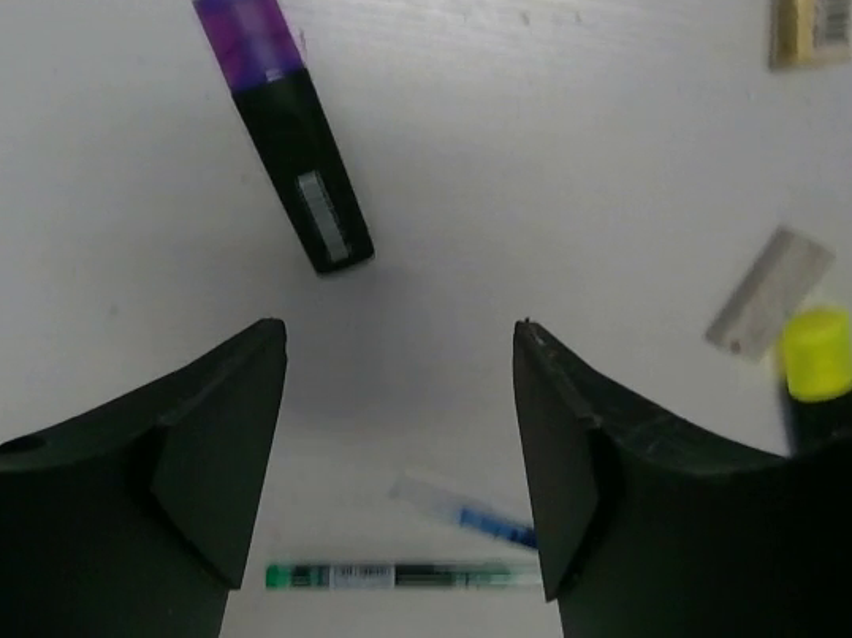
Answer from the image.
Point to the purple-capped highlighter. x=282, y=116
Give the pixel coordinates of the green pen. x=399, y=573
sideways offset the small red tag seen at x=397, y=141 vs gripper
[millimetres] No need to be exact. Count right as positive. can't see any small red tag
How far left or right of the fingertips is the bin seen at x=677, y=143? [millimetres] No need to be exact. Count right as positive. can't see any bin
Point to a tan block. x=811, y=15
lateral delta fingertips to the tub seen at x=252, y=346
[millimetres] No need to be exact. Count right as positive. not visible
